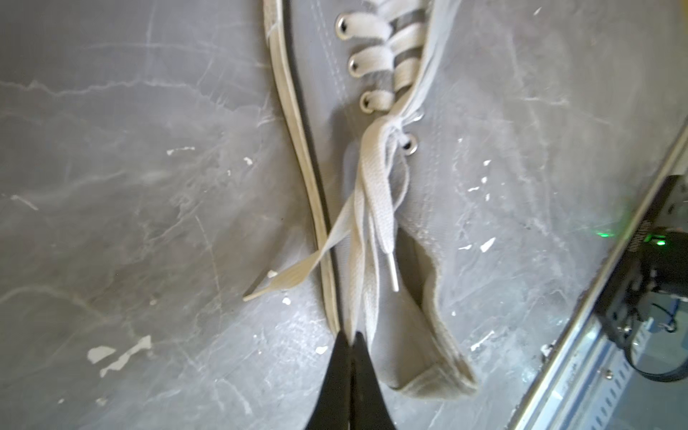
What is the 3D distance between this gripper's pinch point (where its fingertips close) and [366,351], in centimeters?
1.7

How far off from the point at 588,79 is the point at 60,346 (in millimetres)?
419

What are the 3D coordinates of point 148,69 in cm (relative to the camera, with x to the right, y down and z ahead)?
(-9.2, -6.1, 11.2)

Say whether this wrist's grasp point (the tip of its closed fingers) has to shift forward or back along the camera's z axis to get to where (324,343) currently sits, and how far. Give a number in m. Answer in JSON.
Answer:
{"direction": "forward", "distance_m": 0.055}

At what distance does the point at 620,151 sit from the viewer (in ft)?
0.844

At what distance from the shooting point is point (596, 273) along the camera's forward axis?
0.836ft

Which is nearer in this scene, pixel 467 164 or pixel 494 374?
pixel 467 164

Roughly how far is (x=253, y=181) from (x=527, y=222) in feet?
0.743

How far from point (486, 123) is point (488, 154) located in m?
0.022

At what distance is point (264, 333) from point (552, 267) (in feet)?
0.852

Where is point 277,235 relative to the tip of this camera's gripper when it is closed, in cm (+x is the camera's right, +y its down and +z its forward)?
(-3.9, -3.6, 4.1)

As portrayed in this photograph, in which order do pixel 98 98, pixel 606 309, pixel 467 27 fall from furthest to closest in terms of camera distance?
pixel 606 309
pixel 467 27
pixel 98 98

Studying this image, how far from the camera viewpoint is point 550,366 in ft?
0.764

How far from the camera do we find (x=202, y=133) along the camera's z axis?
121 millimetres

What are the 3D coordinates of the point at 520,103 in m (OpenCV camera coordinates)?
(0.145, -0.082, 0.200)

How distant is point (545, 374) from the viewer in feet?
0.758

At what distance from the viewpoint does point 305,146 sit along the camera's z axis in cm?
13.2

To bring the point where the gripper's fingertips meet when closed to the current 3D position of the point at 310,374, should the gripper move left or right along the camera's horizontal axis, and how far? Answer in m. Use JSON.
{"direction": "left", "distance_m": 0.022}

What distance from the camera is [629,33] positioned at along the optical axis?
0.821 ft

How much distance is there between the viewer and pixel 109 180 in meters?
0.109

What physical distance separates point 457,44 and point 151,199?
21.2 centimetres

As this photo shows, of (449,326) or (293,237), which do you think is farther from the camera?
(449,326)

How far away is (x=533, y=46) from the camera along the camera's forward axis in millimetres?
201

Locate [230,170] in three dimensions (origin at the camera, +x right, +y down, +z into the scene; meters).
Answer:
(-0.061, -0.019, 0.126)

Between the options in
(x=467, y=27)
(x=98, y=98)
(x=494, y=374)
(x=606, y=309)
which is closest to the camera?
(x=98, y=98)

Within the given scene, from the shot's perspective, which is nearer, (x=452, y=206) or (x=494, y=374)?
(x=452, y=206)

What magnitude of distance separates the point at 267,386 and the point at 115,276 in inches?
3.77
